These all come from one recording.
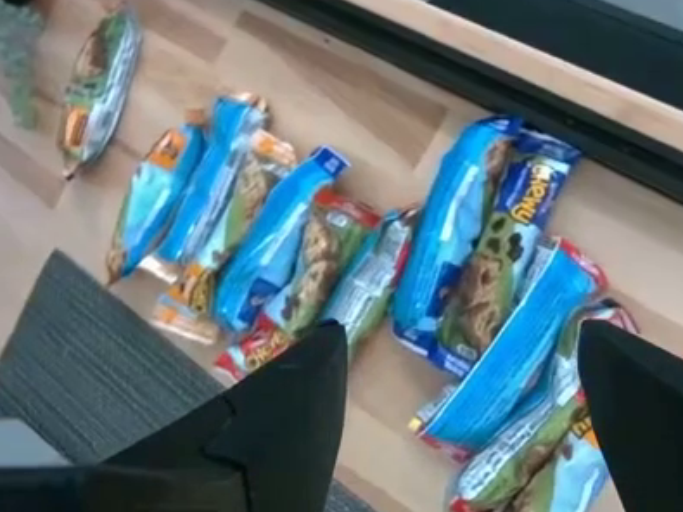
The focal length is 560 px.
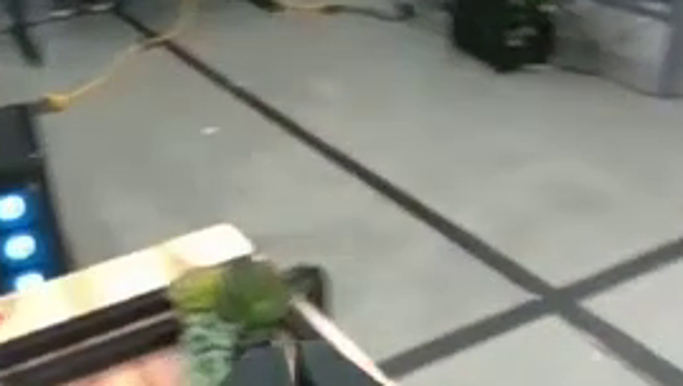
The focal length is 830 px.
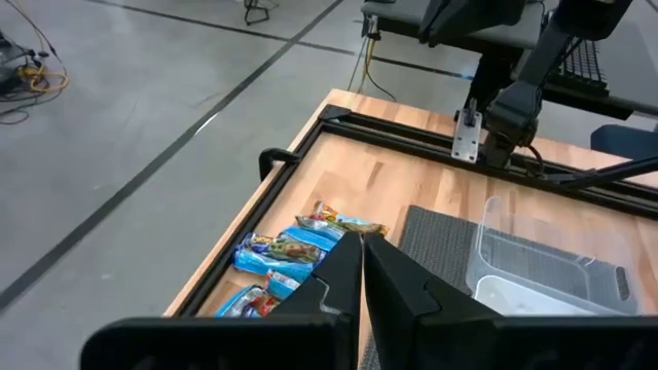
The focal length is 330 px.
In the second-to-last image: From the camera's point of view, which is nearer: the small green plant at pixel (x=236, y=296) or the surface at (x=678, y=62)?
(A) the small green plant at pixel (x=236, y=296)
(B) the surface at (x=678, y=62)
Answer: A
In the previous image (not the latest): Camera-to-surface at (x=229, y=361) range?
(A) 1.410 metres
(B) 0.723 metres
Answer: B
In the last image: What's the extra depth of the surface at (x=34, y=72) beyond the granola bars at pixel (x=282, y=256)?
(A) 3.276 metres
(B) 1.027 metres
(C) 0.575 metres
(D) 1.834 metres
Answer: D
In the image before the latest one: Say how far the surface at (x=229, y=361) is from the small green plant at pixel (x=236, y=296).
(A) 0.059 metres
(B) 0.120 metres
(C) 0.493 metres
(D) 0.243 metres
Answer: A
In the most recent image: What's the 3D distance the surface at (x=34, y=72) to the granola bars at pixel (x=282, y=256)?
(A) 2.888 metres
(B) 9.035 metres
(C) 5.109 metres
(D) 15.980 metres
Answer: A
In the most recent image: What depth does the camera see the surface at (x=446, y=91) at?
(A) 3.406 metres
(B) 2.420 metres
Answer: B
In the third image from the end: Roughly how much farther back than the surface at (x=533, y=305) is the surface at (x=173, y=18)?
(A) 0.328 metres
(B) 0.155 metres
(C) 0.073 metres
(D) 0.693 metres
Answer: B
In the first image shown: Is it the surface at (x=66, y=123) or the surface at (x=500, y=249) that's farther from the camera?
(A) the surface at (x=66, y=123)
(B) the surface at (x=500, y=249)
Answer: A
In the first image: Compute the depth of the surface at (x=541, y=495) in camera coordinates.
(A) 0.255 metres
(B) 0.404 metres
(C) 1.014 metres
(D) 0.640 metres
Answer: A
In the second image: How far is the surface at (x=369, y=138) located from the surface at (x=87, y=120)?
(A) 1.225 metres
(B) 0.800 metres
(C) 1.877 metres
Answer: A
